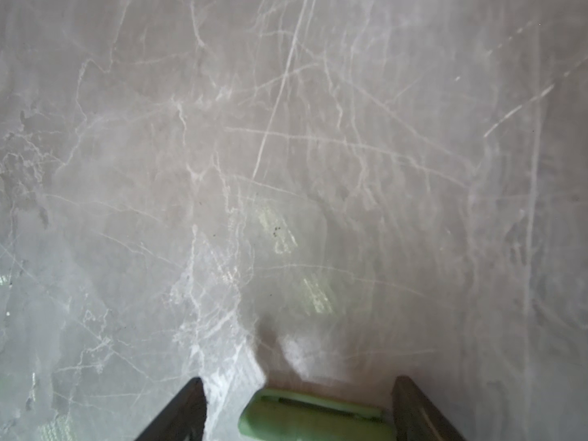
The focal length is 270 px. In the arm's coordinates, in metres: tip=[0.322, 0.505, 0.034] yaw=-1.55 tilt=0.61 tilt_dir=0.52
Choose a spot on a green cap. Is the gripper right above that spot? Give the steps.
Green cap: pixel (319, 433)
Where the gripper would land: (308, 373)
Error right in the picture ~ 0.007 m
Error up in the picture ~ -0.015 m
Picture right, in the arm's axes = (cos(yaw), sin(yaw)) = (cos(-1.55), sin(-1.55)) = (0.021, -1.000)
Picture up, in the arm's axes = (-sin(yaw), cos(yaw)) = (1.000, 0.021)
Move = error right * picture right + error up * picture up = 0.007 * (0.021, -1.000) + (-0.015) * (1.000, 0.021) = (-0.015, -0.007) m
New position = tip + move = (0.322, 0.505) + (-0.015, -0.007) = (0.307, 0.498) m
Distance to move = sqrt((-0.015)**2 + (-0.007)**2) = 0.017 m
Lined up (within 0.02 m)? 0.017 < 0.02, so yes
